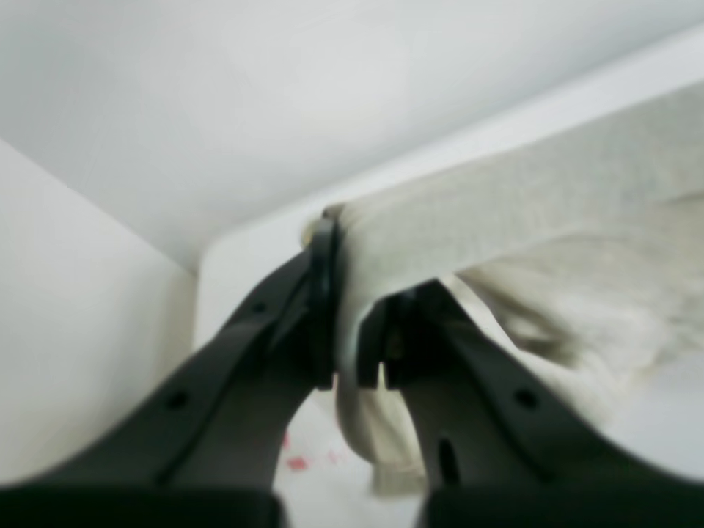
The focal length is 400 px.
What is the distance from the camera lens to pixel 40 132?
54.2 centimetres

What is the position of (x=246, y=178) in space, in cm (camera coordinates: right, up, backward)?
(-17.2, 14.0, -65.6)

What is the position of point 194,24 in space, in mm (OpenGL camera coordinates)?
(-181, 275, -460)

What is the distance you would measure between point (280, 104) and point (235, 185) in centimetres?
16.5

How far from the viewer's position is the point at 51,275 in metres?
0.560

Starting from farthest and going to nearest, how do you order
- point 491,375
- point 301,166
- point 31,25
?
point 301,166, point 31,25, point 491,375

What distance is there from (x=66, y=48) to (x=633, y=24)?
0.718 meters

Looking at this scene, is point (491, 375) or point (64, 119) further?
point (64, 119)

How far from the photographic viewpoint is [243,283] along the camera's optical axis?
2.208 feet

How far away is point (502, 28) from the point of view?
50.7 cm

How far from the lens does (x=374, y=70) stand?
53.2 cm

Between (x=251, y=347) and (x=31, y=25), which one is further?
(x=31, y=25)

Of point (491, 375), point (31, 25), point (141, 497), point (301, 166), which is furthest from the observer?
point (301, 166)

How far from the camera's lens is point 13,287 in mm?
511

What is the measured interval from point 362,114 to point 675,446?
517 mm

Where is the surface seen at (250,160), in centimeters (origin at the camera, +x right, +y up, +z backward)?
(-15.9, 16.1, -62.9)

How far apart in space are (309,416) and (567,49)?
0.594 metres

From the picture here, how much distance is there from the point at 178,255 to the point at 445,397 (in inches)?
30.48

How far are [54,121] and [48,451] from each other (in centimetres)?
43.5

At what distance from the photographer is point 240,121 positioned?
57.5cm

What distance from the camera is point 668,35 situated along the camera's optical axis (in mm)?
534

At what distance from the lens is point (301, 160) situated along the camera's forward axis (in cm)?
63.7

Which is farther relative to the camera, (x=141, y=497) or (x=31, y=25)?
(x=31, y=25)
